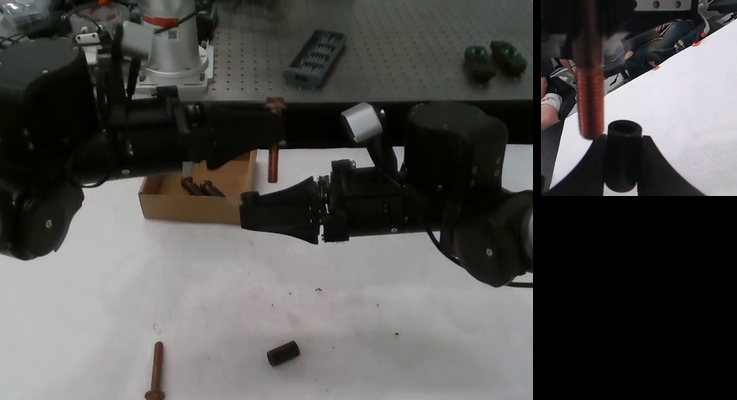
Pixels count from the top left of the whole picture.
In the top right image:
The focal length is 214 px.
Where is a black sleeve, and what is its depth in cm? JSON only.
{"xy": [622, 154], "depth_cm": 10.8}
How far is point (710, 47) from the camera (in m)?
0.561
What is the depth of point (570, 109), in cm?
160.4
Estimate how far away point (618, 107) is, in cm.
57.0
